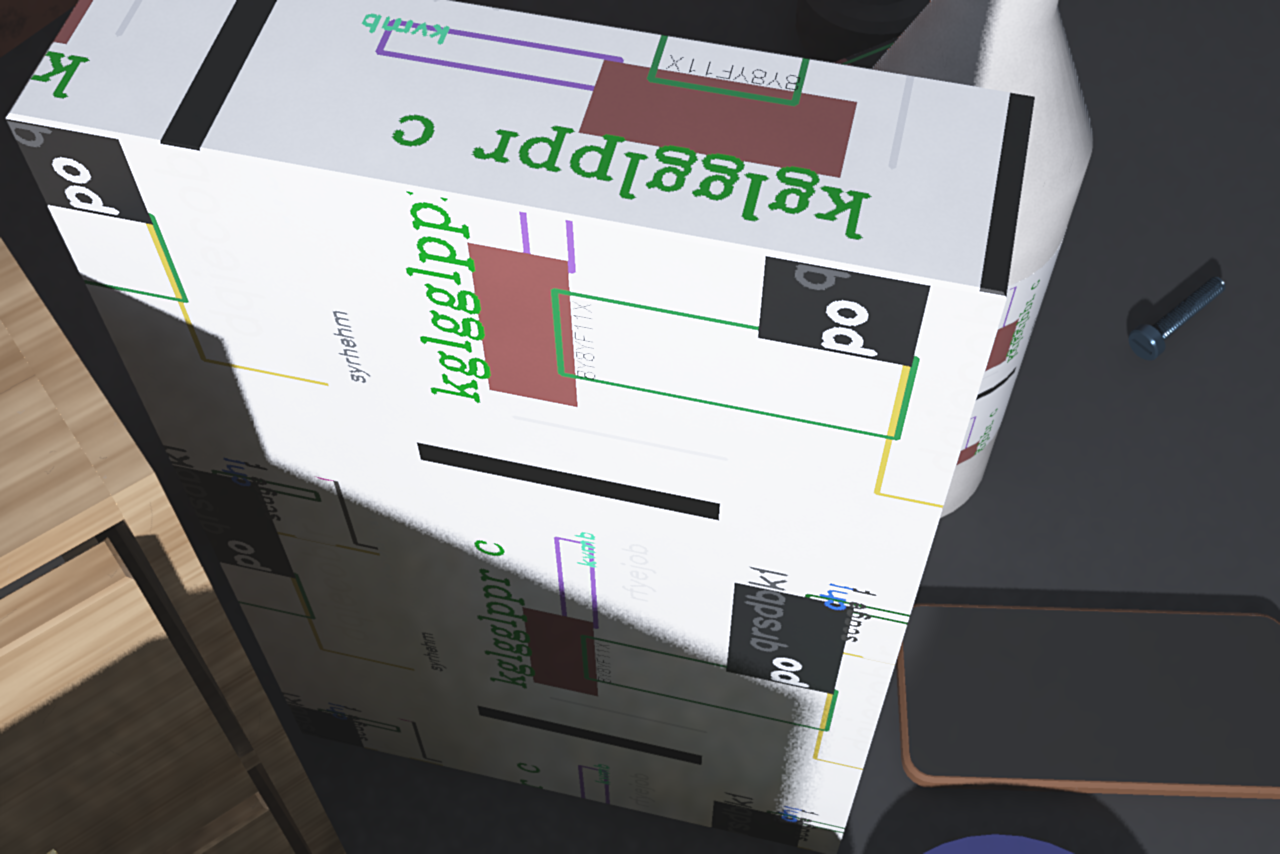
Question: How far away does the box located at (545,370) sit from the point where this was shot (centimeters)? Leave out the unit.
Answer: 34.6

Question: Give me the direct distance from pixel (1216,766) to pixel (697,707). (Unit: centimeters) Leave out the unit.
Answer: 21.2

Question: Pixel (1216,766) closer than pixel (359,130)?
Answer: No

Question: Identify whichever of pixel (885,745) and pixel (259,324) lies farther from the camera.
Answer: pixel (885,745)

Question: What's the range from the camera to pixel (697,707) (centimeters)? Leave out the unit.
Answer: 48.0

